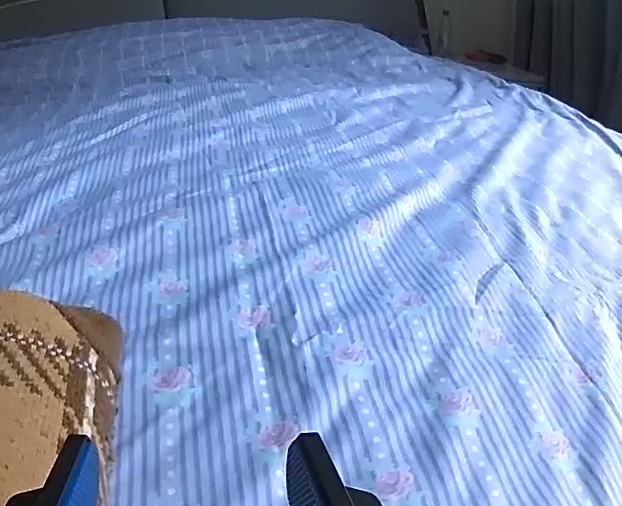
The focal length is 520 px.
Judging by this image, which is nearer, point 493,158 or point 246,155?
point 246,155

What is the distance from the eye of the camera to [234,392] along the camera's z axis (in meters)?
0.27

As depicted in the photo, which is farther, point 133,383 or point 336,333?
point 336,333

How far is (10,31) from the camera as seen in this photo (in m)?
1.41

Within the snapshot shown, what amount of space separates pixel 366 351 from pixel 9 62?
138.4cm

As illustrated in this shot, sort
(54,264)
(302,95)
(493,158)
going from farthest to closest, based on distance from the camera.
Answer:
(302,95) > (493,158) > (54,264)

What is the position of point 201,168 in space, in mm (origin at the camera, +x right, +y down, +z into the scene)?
(-110, -88, 529)

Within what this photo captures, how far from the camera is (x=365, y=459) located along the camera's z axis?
244 millimetres

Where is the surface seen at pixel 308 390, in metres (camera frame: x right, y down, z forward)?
(0.000, 0.073, 0.275)

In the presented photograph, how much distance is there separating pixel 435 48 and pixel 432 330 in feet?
6.80

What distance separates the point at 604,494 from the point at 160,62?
1.18 metres

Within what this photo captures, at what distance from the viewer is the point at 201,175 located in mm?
514

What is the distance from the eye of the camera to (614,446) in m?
0.26

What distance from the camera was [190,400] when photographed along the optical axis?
263 mm

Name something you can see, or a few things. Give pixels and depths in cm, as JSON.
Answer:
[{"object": "bed", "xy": [441, 274], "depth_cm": 38.2}]

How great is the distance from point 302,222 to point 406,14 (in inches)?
64.63

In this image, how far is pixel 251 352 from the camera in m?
0.30

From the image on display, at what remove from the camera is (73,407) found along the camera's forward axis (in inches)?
8.18
